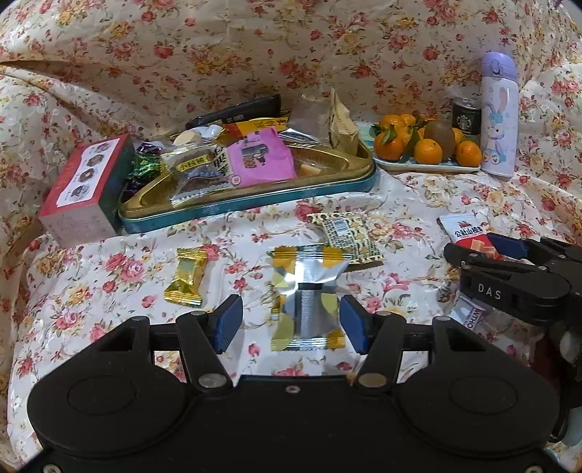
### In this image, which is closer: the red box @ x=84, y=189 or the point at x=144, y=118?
the red box @ x=84, y=189

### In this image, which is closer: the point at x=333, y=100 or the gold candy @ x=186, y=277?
the gold candy @ x=186, y=277

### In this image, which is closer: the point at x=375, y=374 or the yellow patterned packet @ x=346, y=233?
the point at x=375, y=374

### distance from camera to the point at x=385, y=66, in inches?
12.9 inches

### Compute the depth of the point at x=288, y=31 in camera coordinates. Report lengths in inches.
11.0 inches

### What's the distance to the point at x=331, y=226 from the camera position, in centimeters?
24.0 centimeters

